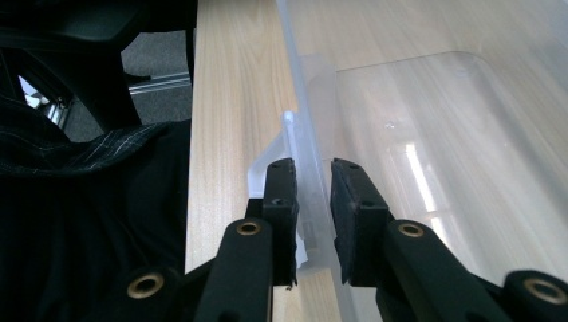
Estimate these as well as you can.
Q: Does the gap between the lens and the spot at (564, 124) exceed 4 in?
A: Yes.
Q: Which is the more faraway one, the spot at (449, 108) or the spot at (499, 250)?
A: The spot at (449, 108).
Q: Distance, the spot at (499, 250) to the spot at (77, 193)? [inches]
A: 14 in.
Q: How far does the spot at (77, 193) lie from the point of view of this shot? [inches]
A: 11 in.
Q: Looking at this photo, what's the depth of the spot at (66, 44)? [inches]
A: 12 in.
